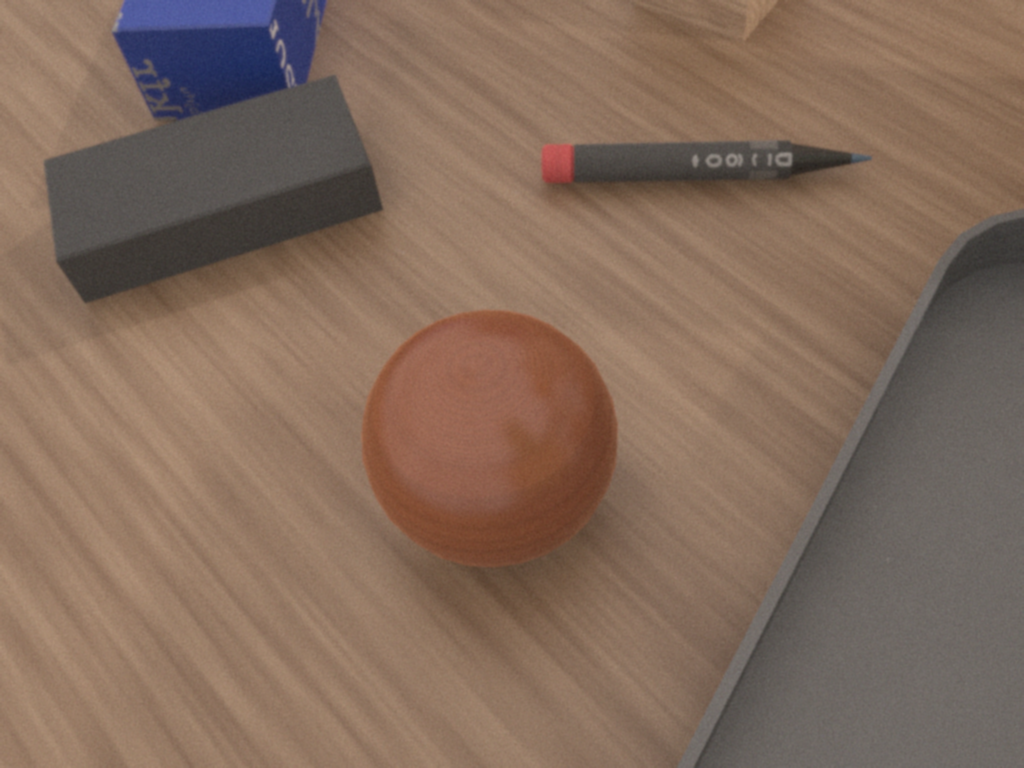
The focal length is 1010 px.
**I want to know how far the box located at (x=208, y=188) is from the camera.**
The range from the camera to the box located at (x=208, y=188) is 28.8 cm.

**What's the distance from my viewpoint to the marker located at (x=687, y=161)?**
In this image, the depth of the marker located at (x=687, y=161) is roughly 29.4 cm.

**Which is closer: the ball located at (x=489, y=438), pixel (x=493, y=24)?**
From the camera's viewpoint, the closer of the ball located at (x=489, y=438) and pixel (x=493, y=24) is the ball located at (x=489, y=438).

**How far away does pixel (x=826, y=528) sit from the point where this was shot?**
Pixel (x=826, y=528) has a depth from the camera of 23.4 cm.

**distance camera pixel (x=517, y=186)**
Along the camera's viewing axis, pixel (x=517, y=186) is 30.7 cm out.

**Work out how far the ball located at (x=489, y=438) is from the box located at (x=208, y=188).**
From the ball located at (x=489, y=438) to the box located at (x=208, y=188) it is 13.9 cm.

**What depth does the camera see pixel (x=528, y=18) at?**
Along the camera's viewing axis, pixel (x=528, y=18) is 35.1 cm out.

